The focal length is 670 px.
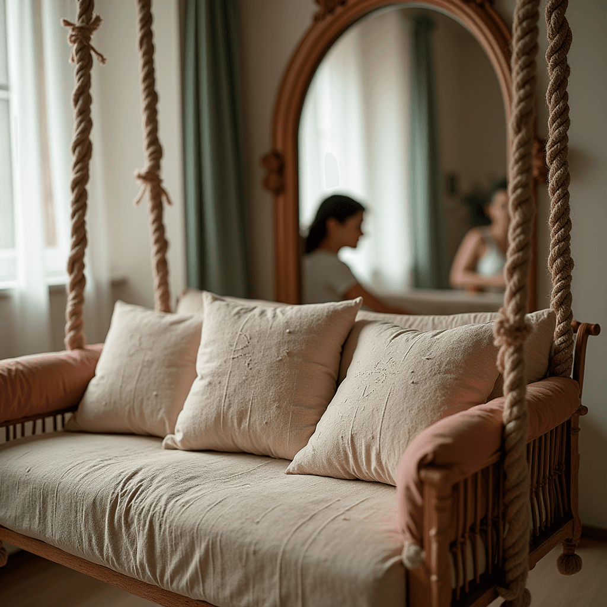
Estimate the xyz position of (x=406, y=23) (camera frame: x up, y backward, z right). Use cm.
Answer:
(109, -262, 40)

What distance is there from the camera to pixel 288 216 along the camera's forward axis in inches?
116

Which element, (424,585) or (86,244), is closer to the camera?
(424,585)

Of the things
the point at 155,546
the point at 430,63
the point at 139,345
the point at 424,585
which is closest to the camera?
the point at 424,585

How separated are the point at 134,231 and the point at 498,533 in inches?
84.8

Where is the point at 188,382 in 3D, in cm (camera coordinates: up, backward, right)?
(-24, -207, -36)

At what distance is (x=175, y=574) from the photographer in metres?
1.46

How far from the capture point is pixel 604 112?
7.50ft

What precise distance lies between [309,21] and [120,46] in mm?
838

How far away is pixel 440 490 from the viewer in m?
1.17

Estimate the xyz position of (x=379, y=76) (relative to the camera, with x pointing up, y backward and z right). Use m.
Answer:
(0.92, -2.74, 0.31)

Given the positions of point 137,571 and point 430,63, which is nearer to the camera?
point 137,571

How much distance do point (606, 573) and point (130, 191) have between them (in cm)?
241

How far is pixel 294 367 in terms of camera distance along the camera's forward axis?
5.99 ft

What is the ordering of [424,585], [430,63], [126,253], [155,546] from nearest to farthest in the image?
[424,585]
[155,546]
[430,63]
[126,253]

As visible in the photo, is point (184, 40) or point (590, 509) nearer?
point (590, 509)

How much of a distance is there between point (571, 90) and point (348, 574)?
1.87 meters

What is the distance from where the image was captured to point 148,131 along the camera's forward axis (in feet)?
7.80

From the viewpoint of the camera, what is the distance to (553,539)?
1629mm

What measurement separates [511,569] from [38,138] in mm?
2148

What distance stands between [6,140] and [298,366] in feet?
4.73

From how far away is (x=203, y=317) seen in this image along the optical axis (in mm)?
2178

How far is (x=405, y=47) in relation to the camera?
2646mm
